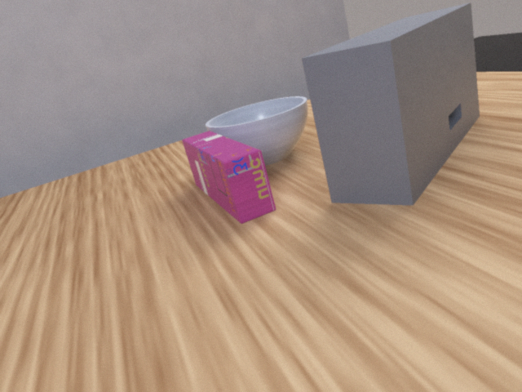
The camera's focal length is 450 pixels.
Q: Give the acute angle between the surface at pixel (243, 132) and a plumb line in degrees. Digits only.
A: 9
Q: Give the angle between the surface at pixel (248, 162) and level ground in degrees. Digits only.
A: 90
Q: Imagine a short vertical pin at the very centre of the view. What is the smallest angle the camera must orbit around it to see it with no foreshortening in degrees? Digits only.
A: 20
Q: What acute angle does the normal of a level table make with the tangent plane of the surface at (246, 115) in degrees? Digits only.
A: 11
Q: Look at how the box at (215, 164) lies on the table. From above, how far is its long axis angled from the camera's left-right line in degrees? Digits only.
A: 67
